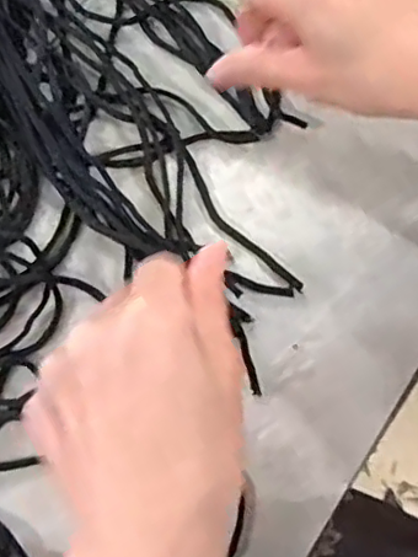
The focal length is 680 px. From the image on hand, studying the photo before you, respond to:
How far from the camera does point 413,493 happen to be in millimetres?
988

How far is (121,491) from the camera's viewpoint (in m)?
0.234

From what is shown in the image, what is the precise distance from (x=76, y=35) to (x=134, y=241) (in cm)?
12.9

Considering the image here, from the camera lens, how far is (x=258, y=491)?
332 millimetres

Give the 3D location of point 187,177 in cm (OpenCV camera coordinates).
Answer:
(-1.2, -5.5, 36.3)

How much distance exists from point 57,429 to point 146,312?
0.169 feet

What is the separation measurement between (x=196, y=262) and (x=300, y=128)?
0.383ft

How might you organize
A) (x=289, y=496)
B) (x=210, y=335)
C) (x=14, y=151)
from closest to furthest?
(x=210, y=335), (x=289, y=496), (x=14, y=151)

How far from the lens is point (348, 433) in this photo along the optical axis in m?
0.334

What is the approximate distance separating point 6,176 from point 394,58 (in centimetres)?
21.2

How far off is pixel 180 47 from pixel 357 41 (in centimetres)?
13.7

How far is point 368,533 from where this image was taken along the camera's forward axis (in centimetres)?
55.5

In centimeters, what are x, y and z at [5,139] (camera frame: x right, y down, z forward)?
(-11.2, -7.7, 37.0)

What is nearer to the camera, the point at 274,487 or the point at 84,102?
the point at 274,487

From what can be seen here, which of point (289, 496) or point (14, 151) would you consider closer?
point (289, 496)

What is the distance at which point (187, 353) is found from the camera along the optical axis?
249 mm

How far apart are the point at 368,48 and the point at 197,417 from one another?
0.159m

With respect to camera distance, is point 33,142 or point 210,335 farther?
point 33,142

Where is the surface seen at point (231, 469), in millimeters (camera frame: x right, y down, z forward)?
(8, 63, 243)

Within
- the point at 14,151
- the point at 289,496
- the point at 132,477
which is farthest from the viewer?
the point at 14,151

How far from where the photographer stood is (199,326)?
0.268 m

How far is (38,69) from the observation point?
0.372 metres

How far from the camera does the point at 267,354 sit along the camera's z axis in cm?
34.4
